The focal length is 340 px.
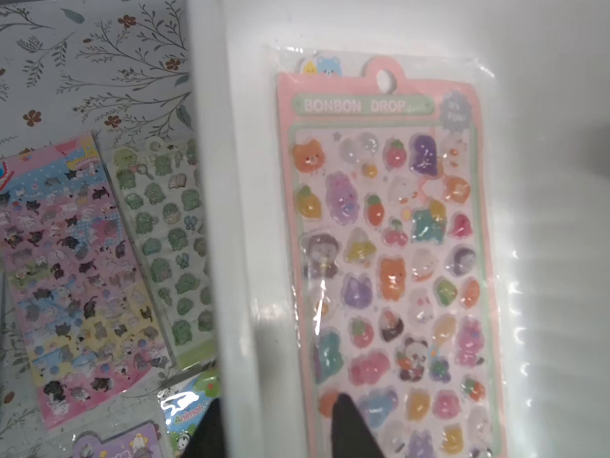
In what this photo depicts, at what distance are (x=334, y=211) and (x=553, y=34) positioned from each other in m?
0.096

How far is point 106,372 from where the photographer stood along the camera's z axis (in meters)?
0.259

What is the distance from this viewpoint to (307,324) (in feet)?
0.394

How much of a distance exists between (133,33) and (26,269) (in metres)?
0.257

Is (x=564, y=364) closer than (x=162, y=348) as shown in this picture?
Yes

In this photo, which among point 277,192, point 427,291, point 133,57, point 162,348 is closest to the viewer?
point 277,192

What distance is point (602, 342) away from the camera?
0.138 metres

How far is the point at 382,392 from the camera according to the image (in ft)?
0.428

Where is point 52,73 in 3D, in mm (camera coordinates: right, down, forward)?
(-259, -148, 328)

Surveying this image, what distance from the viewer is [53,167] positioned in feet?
0.979

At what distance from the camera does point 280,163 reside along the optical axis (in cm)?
11.3

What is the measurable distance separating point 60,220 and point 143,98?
0.139 meters

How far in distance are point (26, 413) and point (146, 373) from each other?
0.282 feet

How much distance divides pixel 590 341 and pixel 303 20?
0.500 feet

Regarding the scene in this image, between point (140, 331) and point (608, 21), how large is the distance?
1.024 feet

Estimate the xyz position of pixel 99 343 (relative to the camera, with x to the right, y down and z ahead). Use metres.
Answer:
(-0.164, 0.085, 0.265)

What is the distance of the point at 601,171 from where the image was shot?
0.129 meters

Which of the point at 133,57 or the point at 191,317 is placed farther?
the point at 133,57

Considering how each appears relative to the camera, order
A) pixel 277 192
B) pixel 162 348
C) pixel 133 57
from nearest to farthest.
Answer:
1. pixel 277 192
2. pixel 162 348
3. pixel 133 57

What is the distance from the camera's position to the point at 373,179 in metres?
0.128

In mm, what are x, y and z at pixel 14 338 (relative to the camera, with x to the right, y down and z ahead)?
(-227, 79, 254)

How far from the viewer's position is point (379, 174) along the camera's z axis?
0.420 feet
